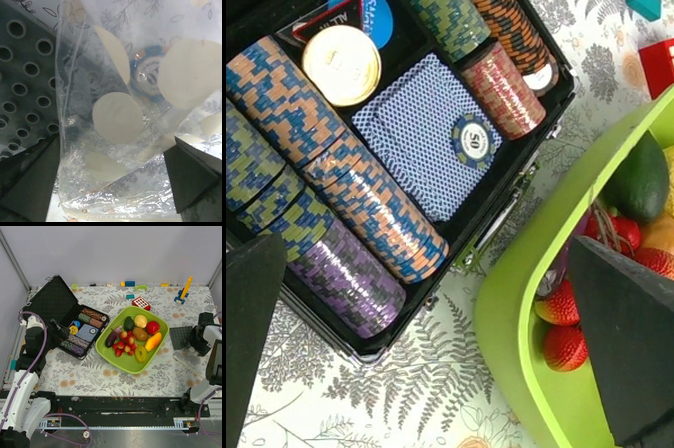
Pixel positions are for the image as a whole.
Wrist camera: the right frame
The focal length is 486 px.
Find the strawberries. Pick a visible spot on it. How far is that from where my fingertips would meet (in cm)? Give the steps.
Where the fingertips would meet: at (423, 246), depth ~ 14.9 cm
Strawberries: at (559, 308), depth ~ 38.4 cm
Forward = object depth - fingertip depth = 38.4 - 14.9 = 23.5 cm
Right of the fingertips ~ 10.5 cm
Down from the fingertips ~ 7.9 cm
Straight-line distance = sqrt(forward**2 + right**2 + down**2) = sqrt(23.5**2 + 10.5**2 + 7.9**2) = 26.9 cm
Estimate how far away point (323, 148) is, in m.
0.27
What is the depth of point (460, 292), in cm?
37.3
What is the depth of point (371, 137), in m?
0.31
